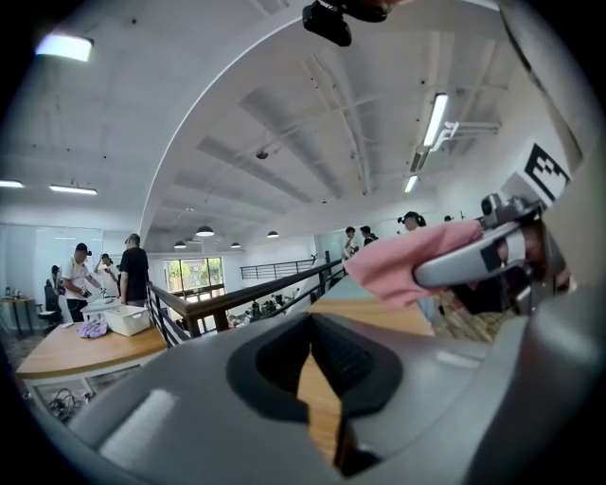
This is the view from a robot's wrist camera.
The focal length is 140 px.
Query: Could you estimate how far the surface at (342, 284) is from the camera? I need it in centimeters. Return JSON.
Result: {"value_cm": 181.9}
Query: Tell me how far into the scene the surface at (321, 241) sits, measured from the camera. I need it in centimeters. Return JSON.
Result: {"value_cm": 637.2}
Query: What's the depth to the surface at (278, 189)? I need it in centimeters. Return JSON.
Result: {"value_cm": 508.9}
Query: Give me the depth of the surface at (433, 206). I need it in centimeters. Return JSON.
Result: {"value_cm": 444.6}
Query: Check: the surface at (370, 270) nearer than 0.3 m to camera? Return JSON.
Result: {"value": true}
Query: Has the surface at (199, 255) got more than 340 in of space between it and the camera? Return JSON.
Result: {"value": false}
